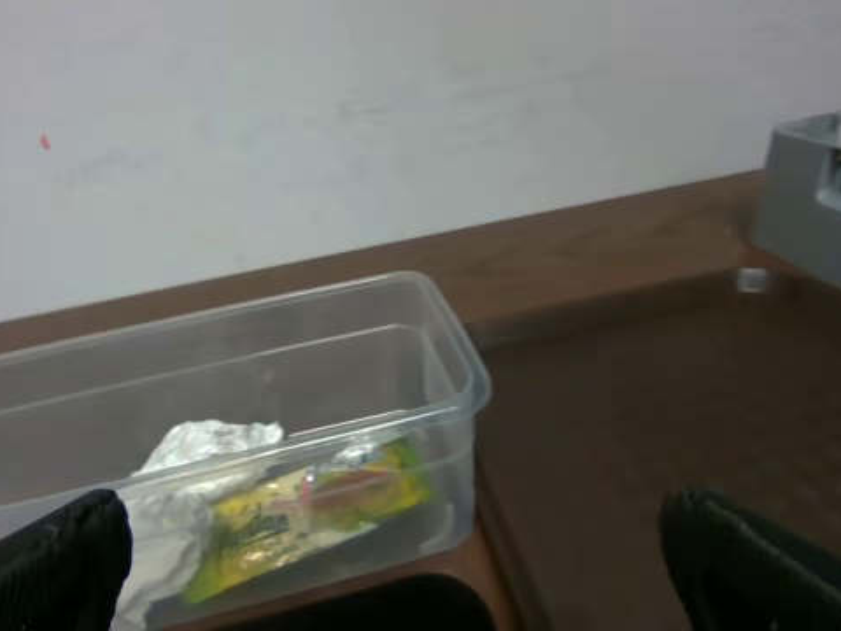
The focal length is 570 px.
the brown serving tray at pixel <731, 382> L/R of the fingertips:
Right
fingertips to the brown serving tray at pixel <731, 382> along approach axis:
0.235 metres
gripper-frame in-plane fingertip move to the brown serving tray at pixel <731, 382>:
0.217 metres right, then 0.124 metres down
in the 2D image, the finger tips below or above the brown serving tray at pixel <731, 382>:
Below
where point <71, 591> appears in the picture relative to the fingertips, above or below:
Below
